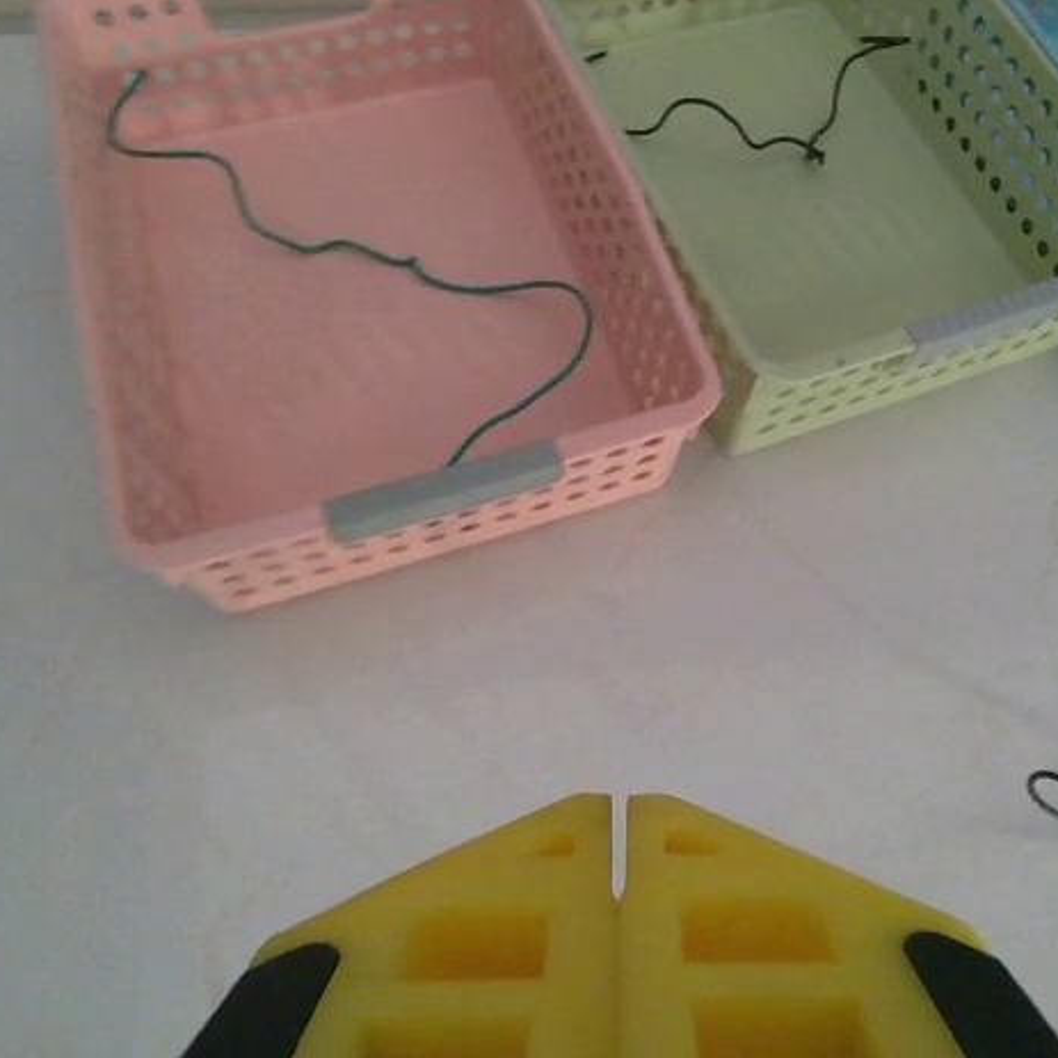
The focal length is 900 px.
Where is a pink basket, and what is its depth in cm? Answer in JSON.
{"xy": [284, 396], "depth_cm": 39.7}
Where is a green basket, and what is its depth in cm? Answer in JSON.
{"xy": [976, 218], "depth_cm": 46.9}
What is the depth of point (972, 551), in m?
0.39
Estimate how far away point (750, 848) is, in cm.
7.8
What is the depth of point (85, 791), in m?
0.33
